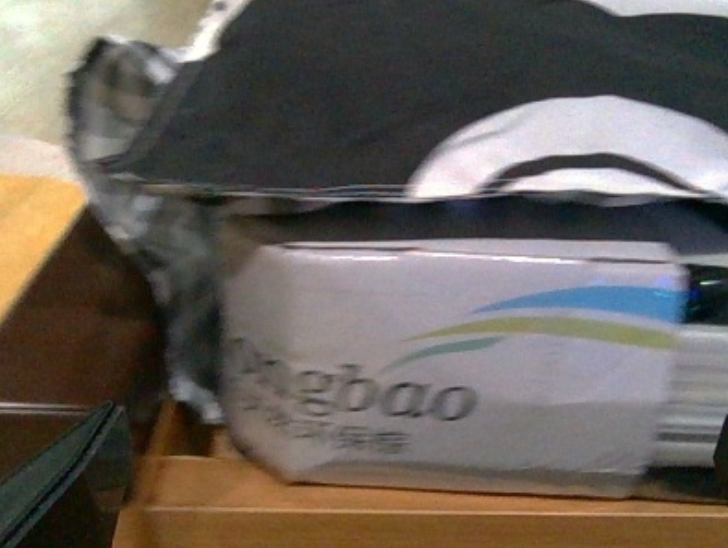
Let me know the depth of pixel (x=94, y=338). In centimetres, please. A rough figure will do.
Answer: The camera is 23 centimetres from pixel (x=94, y=338).
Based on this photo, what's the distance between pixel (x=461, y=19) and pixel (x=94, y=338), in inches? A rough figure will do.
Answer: Roughly 6 inches.
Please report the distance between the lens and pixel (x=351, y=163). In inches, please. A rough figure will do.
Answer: Looks like 8 inches.
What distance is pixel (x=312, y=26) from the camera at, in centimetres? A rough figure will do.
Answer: 24 centimetres or so.
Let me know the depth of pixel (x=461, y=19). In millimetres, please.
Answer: 246 millimetres.
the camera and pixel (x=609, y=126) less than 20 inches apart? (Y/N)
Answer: Y
